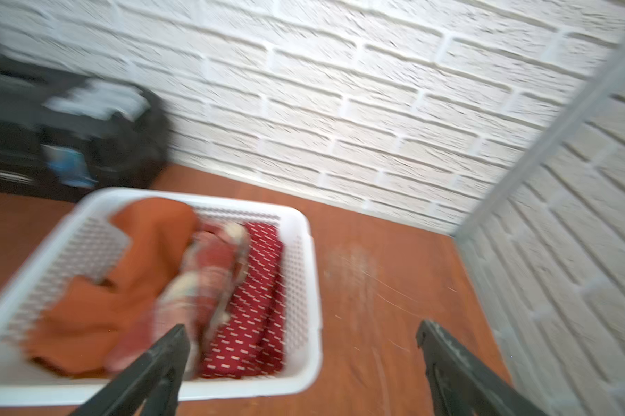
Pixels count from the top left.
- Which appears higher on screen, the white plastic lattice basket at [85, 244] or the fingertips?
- The white plastic lattice basket at [85, 244]
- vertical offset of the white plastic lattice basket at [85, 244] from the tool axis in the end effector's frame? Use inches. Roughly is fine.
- 4 in down
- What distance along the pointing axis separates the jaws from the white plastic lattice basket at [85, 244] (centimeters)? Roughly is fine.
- About 22 cm
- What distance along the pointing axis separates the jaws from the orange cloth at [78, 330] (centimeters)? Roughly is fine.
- About 14 cm
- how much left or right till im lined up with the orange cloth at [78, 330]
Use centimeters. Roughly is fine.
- 30 cm left
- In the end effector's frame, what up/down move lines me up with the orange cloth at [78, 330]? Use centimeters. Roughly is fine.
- 18 cm down
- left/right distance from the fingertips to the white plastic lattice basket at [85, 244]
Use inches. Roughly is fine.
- 13 in left
